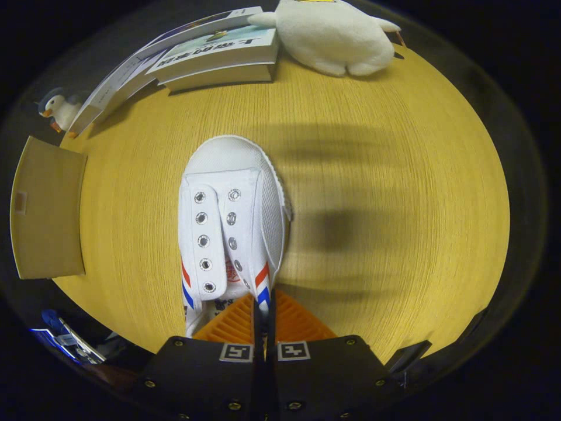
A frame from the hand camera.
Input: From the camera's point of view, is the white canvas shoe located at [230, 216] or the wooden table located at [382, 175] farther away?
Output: wooden table
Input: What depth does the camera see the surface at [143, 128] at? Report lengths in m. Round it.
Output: 0.20
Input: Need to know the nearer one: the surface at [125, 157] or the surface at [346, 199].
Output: surface at [346, 199]
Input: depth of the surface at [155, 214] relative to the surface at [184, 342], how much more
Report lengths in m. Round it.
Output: 0.13
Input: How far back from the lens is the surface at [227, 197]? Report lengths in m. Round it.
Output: 0.13
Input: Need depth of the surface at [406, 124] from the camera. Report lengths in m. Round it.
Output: 0.17
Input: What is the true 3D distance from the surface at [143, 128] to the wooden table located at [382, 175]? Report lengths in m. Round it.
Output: 0.32
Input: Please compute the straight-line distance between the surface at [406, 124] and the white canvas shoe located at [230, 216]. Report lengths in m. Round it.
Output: 0.23
